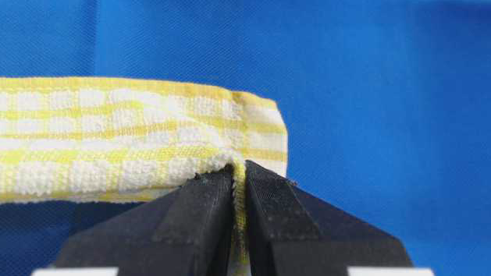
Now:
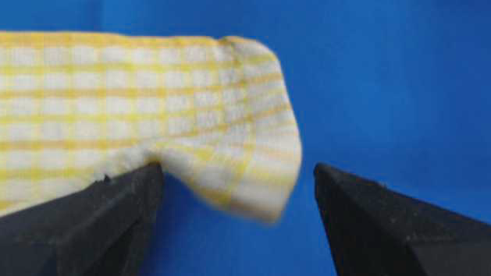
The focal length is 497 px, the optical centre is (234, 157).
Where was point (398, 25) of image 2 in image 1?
[393, 67]
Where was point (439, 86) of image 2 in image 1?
[438, 129]
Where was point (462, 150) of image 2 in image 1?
[465, 196]
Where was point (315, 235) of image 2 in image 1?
out of view
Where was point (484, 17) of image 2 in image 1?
[480, 58]
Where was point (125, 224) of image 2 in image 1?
on the gripper
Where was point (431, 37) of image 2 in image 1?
[427, 78]
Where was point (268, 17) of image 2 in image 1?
[258, 61]
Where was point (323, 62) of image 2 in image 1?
[317, 106]
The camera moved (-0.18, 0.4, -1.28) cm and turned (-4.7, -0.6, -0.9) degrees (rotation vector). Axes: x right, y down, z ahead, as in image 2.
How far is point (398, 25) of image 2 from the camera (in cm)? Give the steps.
Same point in image 1: (393, 67)
Lens distortion: small
Without the rotation = (393, 67) rotated by (4.7, 0.6, 0.9) degrees = (403, 26)
Disparity in x = 403 - 398 = 5 px, too small to triangulate
Depth by eye: about 26.5 cm
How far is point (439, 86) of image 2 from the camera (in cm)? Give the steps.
Same point in image 1: (438, 129)
Lens distortion: small
Without the rotation = (438, 129) rotated by (4.7, 0.6, 0.9) degrees = (446, 91)
Disparity in x = 446 - 439 = 7 px, too small to triangulate
Depth by eye: about 25.9 cm
